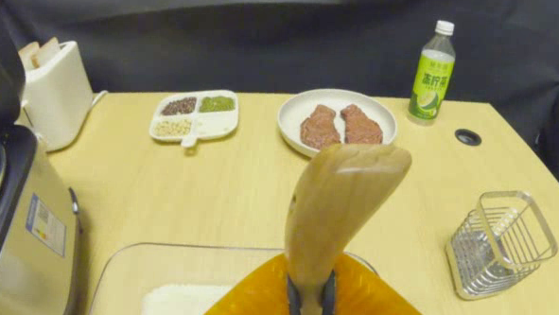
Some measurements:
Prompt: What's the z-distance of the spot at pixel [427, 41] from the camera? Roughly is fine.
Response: 26 in

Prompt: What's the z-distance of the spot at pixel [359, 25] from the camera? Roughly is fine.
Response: 25 in

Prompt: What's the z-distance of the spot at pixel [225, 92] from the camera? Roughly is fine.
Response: 23 in

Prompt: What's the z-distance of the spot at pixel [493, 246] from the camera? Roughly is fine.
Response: 9 in

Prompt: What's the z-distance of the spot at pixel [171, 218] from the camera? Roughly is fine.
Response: 14 in

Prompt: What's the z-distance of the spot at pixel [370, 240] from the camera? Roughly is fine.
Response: 13 in

